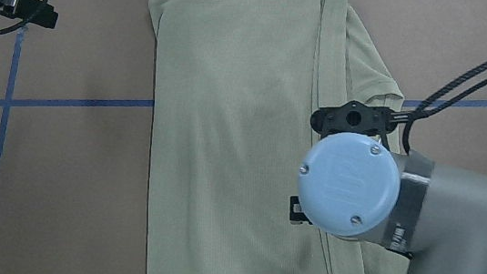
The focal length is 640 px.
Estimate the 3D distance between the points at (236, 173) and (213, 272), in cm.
14.1
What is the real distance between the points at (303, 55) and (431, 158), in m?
0.236
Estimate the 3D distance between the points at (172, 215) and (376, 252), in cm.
26.9
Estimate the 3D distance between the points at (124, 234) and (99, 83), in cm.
23.0
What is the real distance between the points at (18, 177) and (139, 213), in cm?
17.5
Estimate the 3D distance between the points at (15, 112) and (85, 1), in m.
0.200
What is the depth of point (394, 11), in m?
0.955
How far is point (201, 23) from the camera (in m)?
0.922
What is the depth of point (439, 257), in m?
0.474
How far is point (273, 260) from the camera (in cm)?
80.7
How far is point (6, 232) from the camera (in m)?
0.826
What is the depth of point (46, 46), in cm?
93.1
